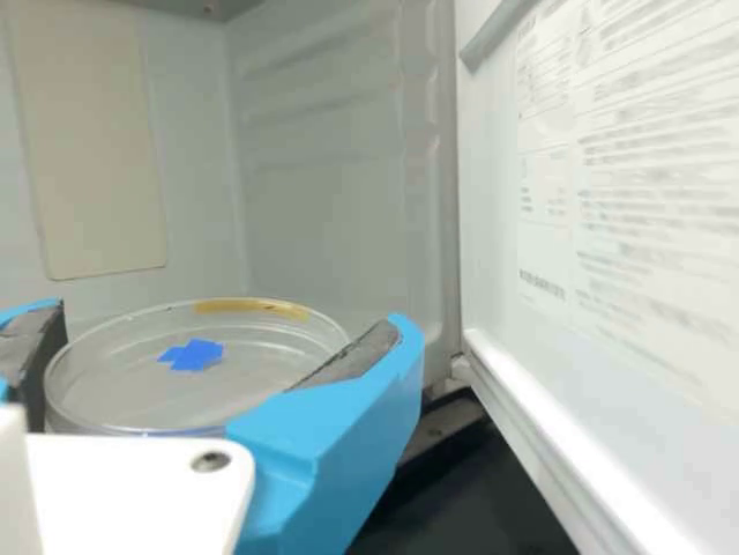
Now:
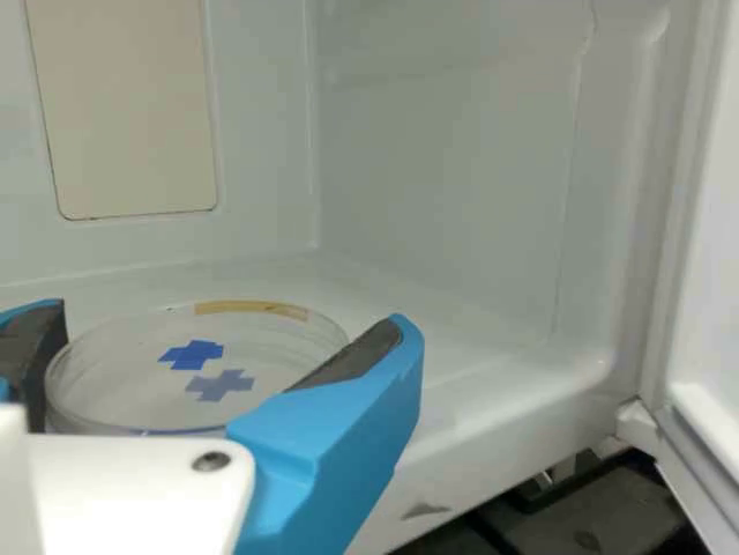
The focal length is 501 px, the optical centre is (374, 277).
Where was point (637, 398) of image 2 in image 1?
[461, 353]
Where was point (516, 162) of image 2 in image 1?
[377, 217]
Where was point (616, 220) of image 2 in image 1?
[431, 247]
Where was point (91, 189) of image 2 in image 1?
[71, 256]
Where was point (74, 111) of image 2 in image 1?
[58, 199]
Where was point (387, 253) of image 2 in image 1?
[303, 286]
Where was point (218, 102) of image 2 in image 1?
[166, 186]
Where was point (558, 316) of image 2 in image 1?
[411, 308]
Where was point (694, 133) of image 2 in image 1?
[457, 198]
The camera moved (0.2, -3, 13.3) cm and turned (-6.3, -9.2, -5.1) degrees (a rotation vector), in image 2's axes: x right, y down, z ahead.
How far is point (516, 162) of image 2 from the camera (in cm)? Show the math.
Same point in image 1: (377, 217)
Lens distortion: small
With the camera's turn undone = (377, 217) rotated by (6.3, 9.2, 5.1) degrees = (467, 163)
Shift in x = 467 - 516 = -49 px
Pixels from centre = 467 - 374 = 93 px
Depth = (focal length × move right - pixels from centre × move ahead) / shift = (501 × 0.2 - 93 × 13.3) / (-49) = (100.2 - 1236.9) / (-49) = -1136.7 / (-49) = 23.2 cm
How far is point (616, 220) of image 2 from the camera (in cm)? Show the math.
Same point in image 1: (431, 247)
Lens distortion: small
With the camera's turn undone = (431, 247) rotated by (6.3, 9.2, 5.1) degrees = (521, 198)
Shift in x = 521 - 616 = -95 px
Pixels from centre = 521 - 374 = 147 px
Depth = (focal length × move right - pixels from centre × move ahead) / shift = (501 × 0.2 - 147 × 13.3) / (-95) = (100.2 - 1955.1) / (-95) = -1854.9 / (-95) = 19.5 cm
